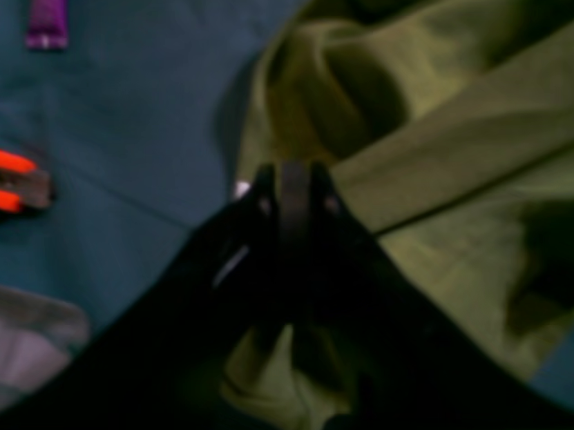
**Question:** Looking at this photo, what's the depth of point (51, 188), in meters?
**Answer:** Looking through the camera, point (51, 188) is about 0.206 m away.

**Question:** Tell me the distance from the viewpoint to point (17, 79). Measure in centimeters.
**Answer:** The z-distance from the camera to point (17, 79) is 22.3 cm.

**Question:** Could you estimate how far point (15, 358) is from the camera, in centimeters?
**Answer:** Point (15, 358) is at a depth of 19.3 cm.

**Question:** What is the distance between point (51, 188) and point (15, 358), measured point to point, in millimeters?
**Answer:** The 3D distance between point (51, 188) and point (15, 358) comes to 91 mm.

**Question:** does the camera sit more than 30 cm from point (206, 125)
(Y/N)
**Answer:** N

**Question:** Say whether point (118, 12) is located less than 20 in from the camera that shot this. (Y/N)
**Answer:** Y

